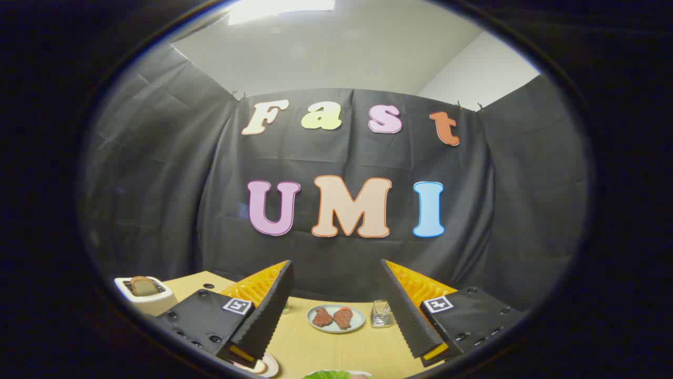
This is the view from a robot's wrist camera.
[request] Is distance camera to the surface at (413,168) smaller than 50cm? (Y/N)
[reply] N
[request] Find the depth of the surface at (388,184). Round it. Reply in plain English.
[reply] It's roughly 80cm from the lens.
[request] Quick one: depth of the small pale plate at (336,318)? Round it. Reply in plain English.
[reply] 46cm from the camera.
